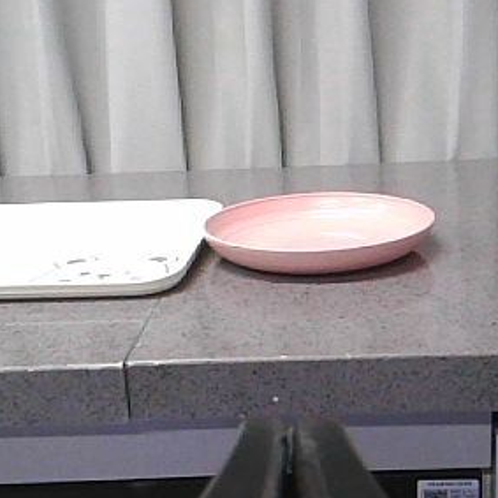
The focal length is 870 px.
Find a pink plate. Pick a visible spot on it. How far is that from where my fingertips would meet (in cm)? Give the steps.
Where the fingertips would meet: pixel (290, 485), depth ~ 12.0 cm
Pink plate: pixel (305, 231), depth ~ 78.8 cm
Forward = object depth - fingertip depth = 78.8 - 12.0 = 66.8 cm
Right of the fingertips ~ 1.4 cm
Down from the fingertips ~ -6.3 cm
Distance = sqrt(forward**2 + right**2 + down**2) = sqrt(66.8**2 + 1.4**2 + (-6.3)**2) = 67.1 cm
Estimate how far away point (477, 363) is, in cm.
52.7
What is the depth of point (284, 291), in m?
0.651
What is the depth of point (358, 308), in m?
0.609
